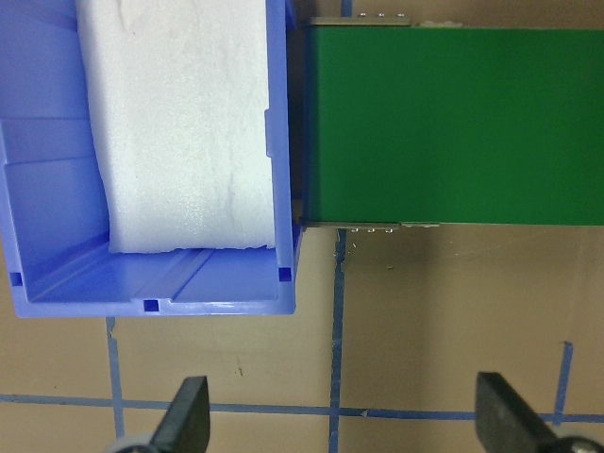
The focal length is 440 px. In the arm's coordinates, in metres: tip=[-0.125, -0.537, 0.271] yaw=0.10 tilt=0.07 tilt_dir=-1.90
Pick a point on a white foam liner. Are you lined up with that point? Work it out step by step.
White foam liner: pixel (180, 124)
Going straight down, the gripper lands at: (327, 236)
Error right in the picture ≈ -0.128 m
Error up in the picture ≈ 0.110 m
Picture right, in the arm's axes = (cos(yaw), sin(yaw)) = (cos(0.10), sin(0.10)) = (0.995, 0.100)
Picture up, in the arm's axes = (-sin(yaw), cos(yaw)) = (-0.100, 0.995)
Move = error right · picture right + error up · picture up = -0.128 · (0.995, 0.100) + 0.110 · (-0.100, 0.995) = (-0.138, 0.097) m
Target = tip + move = (-0.125, -0.537) + (-0.138, 0.097) = (-0.263, -0.440) m
Length of the move = √((-0.138)² + 0.097²) = 0.169 m
Lined up (within 0.02 m)? 0.169 ≥ 0.02, so no
